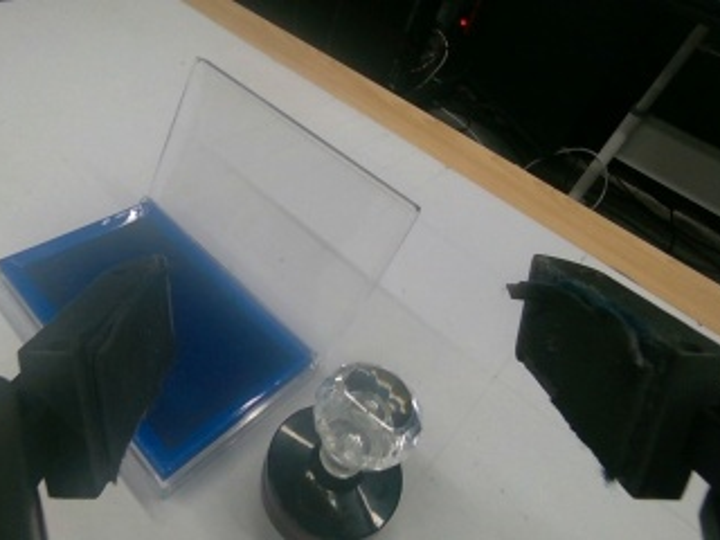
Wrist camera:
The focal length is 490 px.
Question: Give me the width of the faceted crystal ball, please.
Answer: 32 mm

